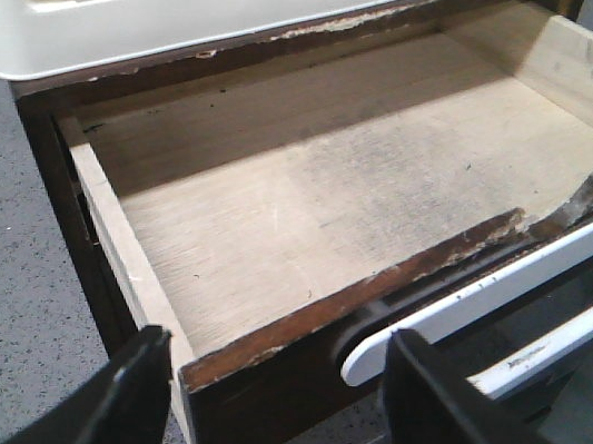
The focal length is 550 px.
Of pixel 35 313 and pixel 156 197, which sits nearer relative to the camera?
pixel 156 197

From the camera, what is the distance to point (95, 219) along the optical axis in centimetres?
26.3

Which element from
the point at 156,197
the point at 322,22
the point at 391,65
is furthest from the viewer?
the point at 391,65

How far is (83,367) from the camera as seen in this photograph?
1.202ft

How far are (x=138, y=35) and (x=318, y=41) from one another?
0.294ft

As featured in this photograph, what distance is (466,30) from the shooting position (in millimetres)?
430

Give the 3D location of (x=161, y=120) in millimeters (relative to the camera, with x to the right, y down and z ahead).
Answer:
(-86, -65, 347)

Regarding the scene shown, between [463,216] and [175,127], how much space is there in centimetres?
18.2

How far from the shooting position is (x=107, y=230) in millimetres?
220

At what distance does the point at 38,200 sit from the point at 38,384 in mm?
185

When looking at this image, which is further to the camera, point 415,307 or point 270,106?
point 270,106

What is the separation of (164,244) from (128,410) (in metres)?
0.203

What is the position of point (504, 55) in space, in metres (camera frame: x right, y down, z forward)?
(0.153, -0.123, 0.408)

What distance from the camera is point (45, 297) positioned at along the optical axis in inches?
15.99

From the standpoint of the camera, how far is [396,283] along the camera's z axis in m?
0.183

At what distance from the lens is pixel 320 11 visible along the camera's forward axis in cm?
27.4

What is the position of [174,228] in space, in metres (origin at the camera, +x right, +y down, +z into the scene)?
(-0.064, 0.003, 0.286)

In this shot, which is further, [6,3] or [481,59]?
[481,59]

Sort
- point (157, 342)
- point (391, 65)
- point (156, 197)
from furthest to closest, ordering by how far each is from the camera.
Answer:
1. point (391, 65)
2. point (156, 197)
3. point (157, 342)

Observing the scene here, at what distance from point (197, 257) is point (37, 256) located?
224 mm

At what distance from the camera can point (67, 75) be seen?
0.229 metres

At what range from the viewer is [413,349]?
102 mm

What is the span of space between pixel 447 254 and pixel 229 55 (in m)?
0.137
